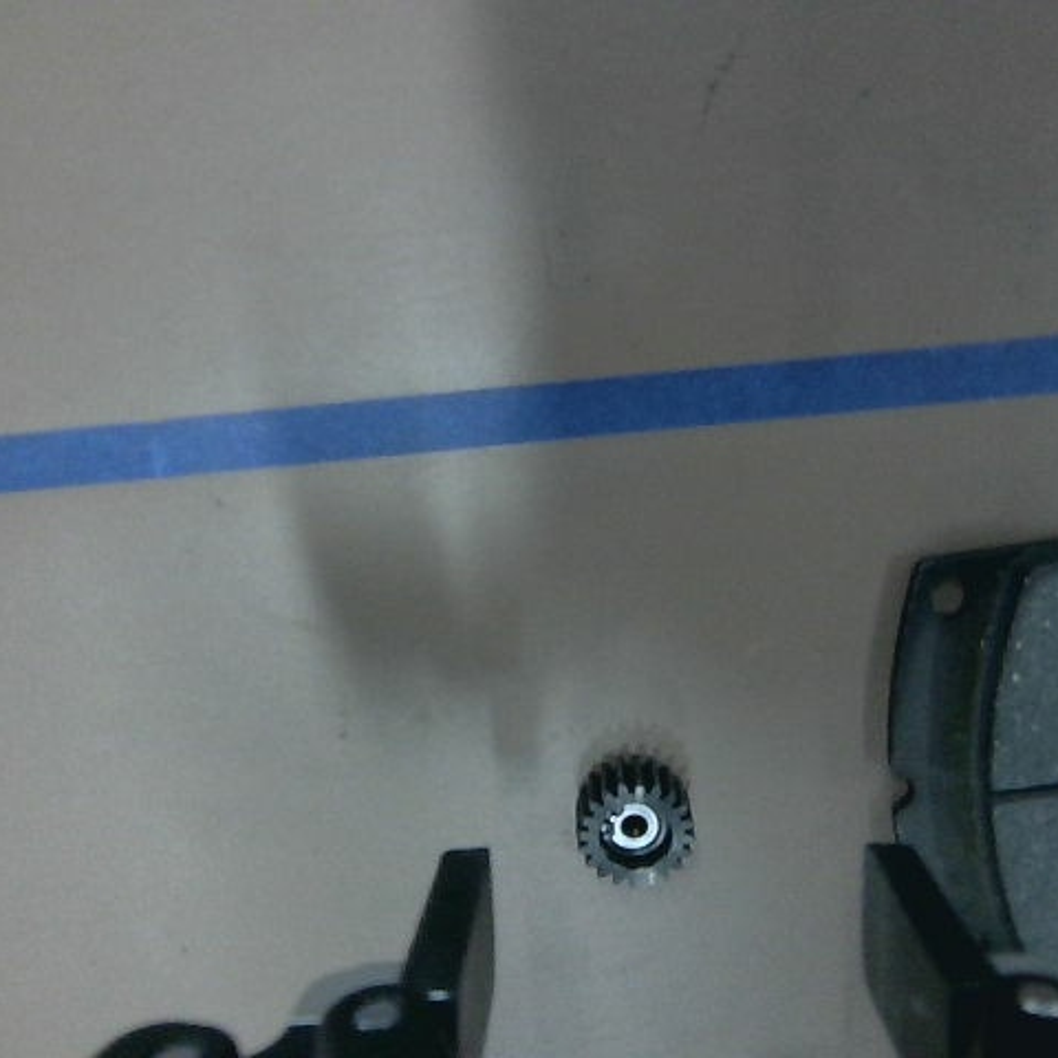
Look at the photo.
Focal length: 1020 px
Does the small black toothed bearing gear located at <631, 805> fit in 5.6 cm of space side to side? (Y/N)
Y
